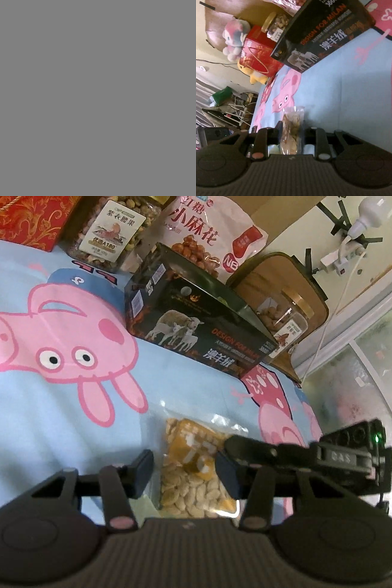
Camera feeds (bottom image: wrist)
depth to the black box seen at <197, 329> (millimeters): 245
the snack packet seen at <194, 486> distance from lens (millimeters): 149
distance from camera to the bed sheet seen at <16, 422> (millimeters): 100
depth of the red-and-white bag seen at <201, 229> (millimeters): 309
distant one of the spot at pixel <289, 438>, the nut jar seen at <109, 232>: spot at pixel <289, 438>
the spot at pixel <91, 437> camera distance (millimeters): 133
farther from viewpoint the spot at pixel <117, 341> vs the spot at pixel <31, 466>: spot at pixel <117, 341>
